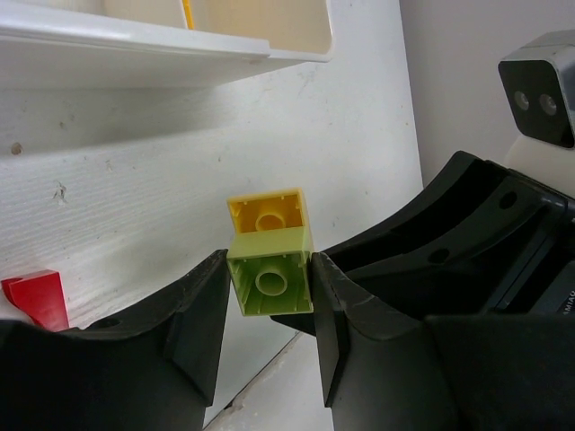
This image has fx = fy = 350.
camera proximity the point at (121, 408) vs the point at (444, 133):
the point at (121, 408)
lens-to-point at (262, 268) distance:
14.3 cm
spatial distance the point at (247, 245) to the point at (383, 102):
41.1 cm
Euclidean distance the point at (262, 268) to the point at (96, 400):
9.6 cm
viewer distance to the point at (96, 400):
4.8 cm
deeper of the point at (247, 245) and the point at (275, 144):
the point at (275, 144)
